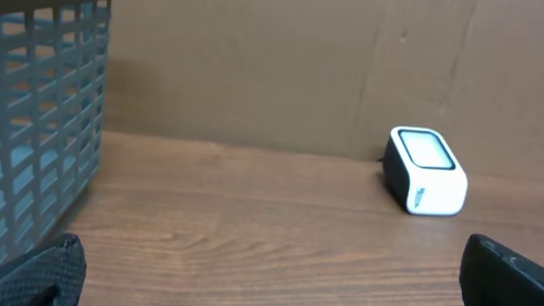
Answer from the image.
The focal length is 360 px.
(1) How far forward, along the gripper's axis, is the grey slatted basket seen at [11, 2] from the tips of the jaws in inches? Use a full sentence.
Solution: In the gripper's forward direction, the gap from the tips to the grey slatted basket measures 5.9 in.
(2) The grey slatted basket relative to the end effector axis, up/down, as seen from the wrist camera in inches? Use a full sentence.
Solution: The gripper-frame vertical offset from the gripper line to the grey slatted basket comes out to 1.8 in up.
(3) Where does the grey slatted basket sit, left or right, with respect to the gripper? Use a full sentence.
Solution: For alignment with the grey slatted basket, the direction of travel is left.
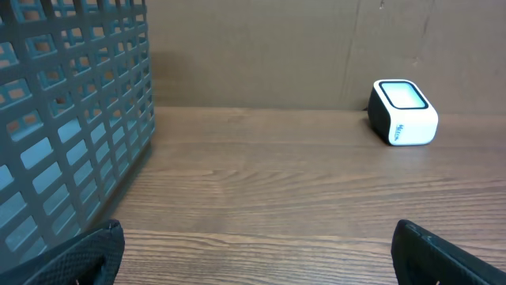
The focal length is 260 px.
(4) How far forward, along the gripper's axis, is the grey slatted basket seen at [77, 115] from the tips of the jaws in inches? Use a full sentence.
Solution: In the gripper's forward direction, the gap from the tips to the grey slatted basket measures 5.6 in.
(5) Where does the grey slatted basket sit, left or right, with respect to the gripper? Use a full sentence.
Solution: For alignment with the grey slatted basket, the direction of travel is left.
